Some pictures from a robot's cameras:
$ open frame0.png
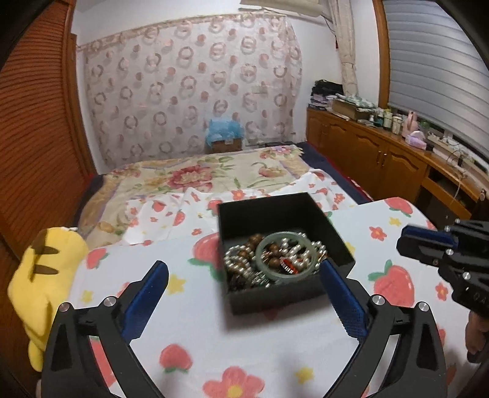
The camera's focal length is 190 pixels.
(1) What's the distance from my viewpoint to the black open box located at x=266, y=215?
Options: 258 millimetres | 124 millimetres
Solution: 258 millimetres
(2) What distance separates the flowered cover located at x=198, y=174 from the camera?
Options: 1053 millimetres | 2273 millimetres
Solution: 1053 millimetres
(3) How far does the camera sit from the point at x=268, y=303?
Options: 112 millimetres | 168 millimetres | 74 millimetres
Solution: 168 millimetres
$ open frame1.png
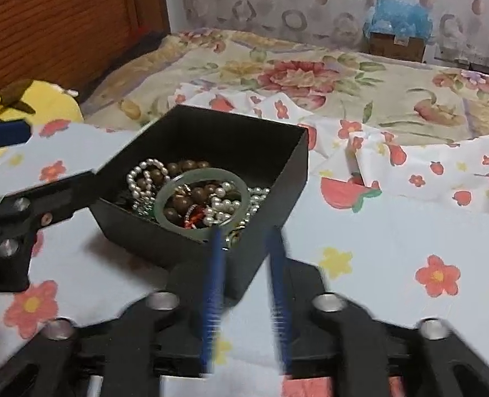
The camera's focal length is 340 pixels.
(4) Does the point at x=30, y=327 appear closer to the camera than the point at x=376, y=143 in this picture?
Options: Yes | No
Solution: Yes
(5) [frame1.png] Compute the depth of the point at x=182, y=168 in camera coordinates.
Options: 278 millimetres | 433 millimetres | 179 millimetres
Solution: 278 millimetres
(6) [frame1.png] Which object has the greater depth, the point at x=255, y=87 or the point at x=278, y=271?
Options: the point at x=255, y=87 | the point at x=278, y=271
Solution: the point at x=255, y=87
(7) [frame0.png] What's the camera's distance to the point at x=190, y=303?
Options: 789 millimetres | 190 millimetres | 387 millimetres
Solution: 190 millimetres
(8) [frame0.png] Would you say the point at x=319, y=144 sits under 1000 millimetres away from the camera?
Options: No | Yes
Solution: No
